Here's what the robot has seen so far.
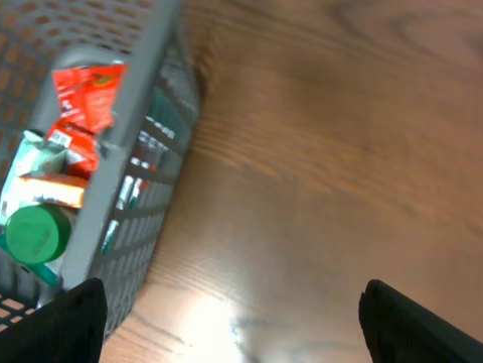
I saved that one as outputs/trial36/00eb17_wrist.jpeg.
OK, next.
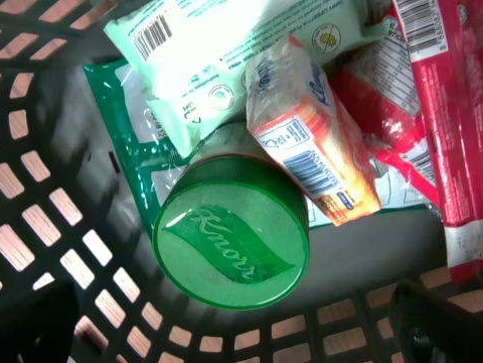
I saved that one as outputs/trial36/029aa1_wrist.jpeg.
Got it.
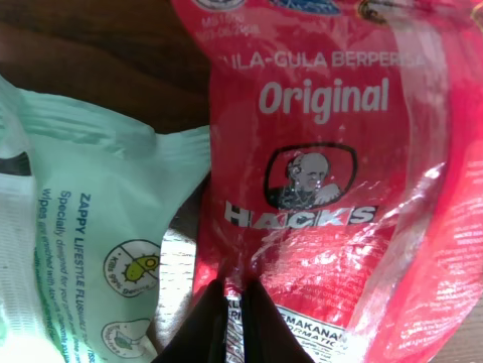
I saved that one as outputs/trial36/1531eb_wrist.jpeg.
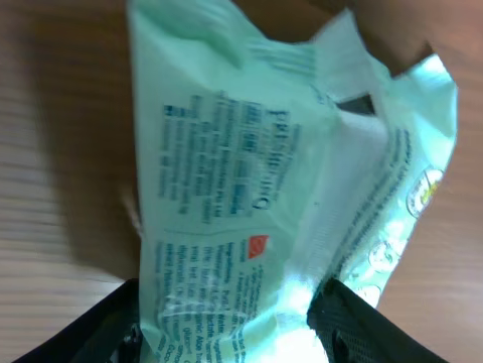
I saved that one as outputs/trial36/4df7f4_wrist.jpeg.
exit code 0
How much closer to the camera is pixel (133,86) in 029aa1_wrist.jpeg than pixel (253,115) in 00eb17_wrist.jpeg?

0.274 meters

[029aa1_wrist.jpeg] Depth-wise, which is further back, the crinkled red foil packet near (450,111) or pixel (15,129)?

pixel (15,129)

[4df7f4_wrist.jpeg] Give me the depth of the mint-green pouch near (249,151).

around 0.082 meters

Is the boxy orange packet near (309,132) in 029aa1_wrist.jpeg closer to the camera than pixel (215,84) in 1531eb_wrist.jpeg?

no

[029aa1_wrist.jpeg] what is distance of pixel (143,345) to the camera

around 0.226 meters

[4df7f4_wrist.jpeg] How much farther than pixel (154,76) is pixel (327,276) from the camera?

around 0.028 meters

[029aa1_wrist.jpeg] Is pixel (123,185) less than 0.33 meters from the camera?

yes

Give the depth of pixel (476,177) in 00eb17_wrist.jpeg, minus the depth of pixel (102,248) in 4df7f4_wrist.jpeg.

0.338 meters

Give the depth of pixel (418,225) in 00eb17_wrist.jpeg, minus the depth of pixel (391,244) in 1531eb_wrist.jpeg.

0.359 meters

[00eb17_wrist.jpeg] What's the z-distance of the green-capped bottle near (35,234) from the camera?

around 0.345 meters

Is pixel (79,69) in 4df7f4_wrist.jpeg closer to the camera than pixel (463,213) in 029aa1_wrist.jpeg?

yes

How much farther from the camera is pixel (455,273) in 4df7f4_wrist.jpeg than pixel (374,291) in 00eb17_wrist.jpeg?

0.040 meters

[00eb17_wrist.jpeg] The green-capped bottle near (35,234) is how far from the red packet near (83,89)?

around 0.194 meters

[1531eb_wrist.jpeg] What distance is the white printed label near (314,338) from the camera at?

around 0.086 meters

